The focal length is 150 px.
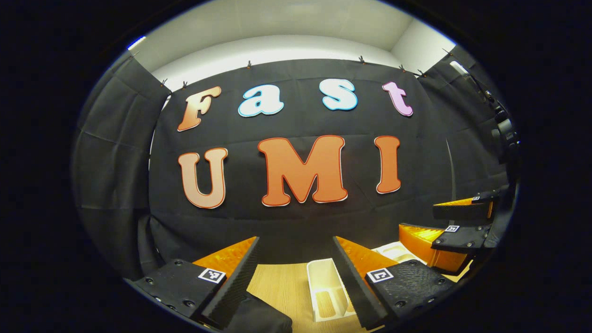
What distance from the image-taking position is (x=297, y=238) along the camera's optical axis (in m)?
0.591

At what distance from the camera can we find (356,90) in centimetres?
64.4

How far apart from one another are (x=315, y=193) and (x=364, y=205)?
0.244 m

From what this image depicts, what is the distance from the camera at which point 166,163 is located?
613 mm

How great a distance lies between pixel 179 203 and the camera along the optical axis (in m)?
0.595

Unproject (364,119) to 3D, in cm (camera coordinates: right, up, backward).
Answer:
(32.5, 25.4, -62.9)

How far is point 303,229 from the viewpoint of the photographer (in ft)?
1.947

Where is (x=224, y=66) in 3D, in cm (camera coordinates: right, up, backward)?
(-46.1, 74.9, -69.0)

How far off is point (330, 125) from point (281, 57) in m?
0.612

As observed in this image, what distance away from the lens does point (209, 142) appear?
0.611 meters

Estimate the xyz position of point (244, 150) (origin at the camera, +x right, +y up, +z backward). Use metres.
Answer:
(-0.218, 0.080, -0.606)

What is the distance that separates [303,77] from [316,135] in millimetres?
389

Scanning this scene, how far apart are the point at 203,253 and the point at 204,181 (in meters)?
0.471

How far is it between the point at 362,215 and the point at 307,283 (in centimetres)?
42.1

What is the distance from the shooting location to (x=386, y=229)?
0.598m

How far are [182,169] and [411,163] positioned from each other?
114.5 cm

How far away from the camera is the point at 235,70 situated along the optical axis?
2.149 feet

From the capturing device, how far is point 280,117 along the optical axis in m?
0.636
